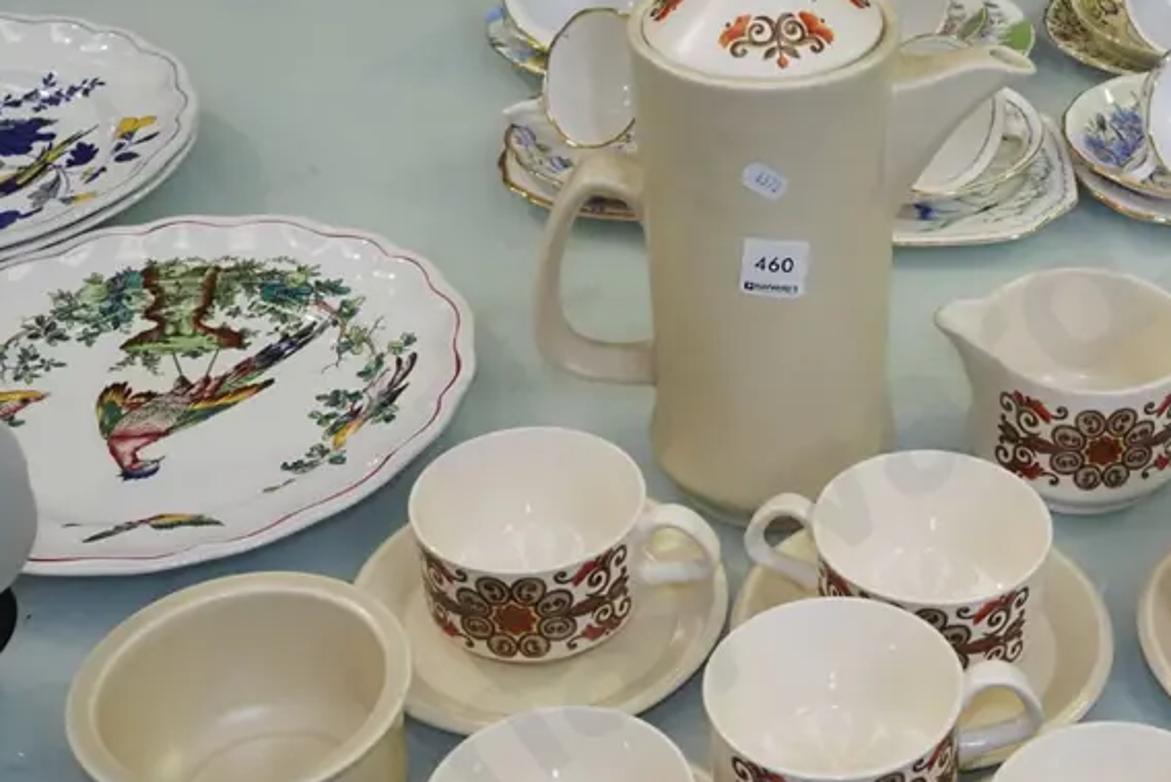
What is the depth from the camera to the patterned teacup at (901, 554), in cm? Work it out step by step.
Opposite edges: (749, 521), (1024, 649)
Actual size across the line of sight ≈ 11.9 cm
Apparent size = √((1024 − 749)² + (649 − 521)²) = 303 px
Focal length ≈ 1950 px
Distance = focal length × actual size ÷ apparent size = 1950 × 11.9 ÷ 303 = 76.6 cm
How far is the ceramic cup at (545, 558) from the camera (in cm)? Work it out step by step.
Opposite edges: (415, 545), (719, 545)
Actual size across the line of sight ≈ 11.9 cm
Apparent size = 719 − 415 = 304 px
Distance = focal length × actual size ÷ apparent size = 1950 × 11.9 ÷ 304 = 76.3 cm
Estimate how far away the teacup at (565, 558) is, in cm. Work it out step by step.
Opposite edges: (415, 545), (719, 545)
Actual size across the line of sight ≈ 11.9 cm
Apparent size = 719 − 415 = 304 px
Distance = focal length × actual size ÷ apparent size = 1950 × 11.9 ÷ 304 = 76.3 cm
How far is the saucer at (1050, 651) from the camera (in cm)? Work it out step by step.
Opposite edges: (731, 618), (1113, 646)
Actual size across the line of sight ≈ 15.2 cm
Apparent size = √((1113 − 731)² + (646 − 618)²) = 383 px
Distance = focal length × actual size ÷ apparent size = 1950 × 15.2 ÷ 383 = 77.4 cm
